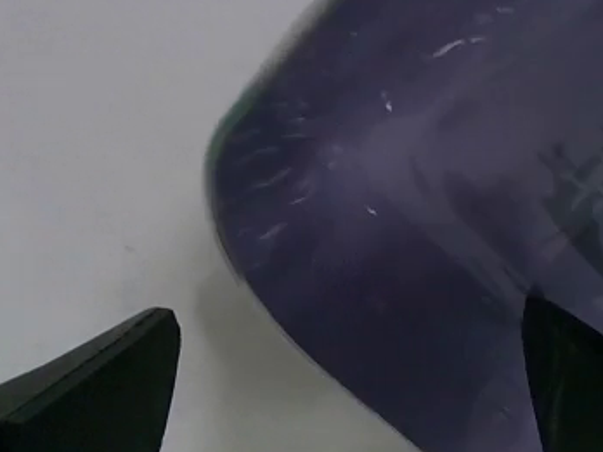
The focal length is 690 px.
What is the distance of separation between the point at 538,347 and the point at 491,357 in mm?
16

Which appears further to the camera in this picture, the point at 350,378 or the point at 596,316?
the point at 350,378

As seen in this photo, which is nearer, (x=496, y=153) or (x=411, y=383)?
(x=496, y=153)

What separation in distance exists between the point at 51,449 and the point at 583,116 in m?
0.099

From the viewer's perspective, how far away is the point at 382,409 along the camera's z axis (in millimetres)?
162

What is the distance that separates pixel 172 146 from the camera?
0.494ft

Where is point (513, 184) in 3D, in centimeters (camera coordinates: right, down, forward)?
(4.0, -0.8, 12.6)

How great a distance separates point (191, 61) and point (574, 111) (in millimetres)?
75

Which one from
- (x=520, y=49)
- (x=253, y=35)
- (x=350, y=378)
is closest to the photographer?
(x=520, y=49)

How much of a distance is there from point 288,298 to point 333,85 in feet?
0.160

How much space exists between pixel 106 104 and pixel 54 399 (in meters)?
0.073

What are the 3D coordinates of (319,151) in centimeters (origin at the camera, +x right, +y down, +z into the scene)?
(0.4, -1.4, 13.4)

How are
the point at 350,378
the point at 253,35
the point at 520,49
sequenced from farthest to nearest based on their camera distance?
the point at 350,378, the point at 253,35, the point at 520,49

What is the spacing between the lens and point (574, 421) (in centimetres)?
10.7

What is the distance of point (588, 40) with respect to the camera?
0.368 feet

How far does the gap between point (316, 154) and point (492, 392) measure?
0.066 meters

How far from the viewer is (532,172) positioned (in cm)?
12.4

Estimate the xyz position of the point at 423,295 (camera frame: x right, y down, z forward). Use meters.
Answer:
(0.026, 0.015, 0.142)

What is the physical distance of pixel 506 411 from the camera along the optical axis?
0.150 metres

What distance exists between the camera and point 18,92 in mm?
154

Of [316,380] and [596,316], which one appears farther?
[316,380]

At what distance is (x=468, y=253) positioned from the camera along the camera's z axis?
13.4 cm

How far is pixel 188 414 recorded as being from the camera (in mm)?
183
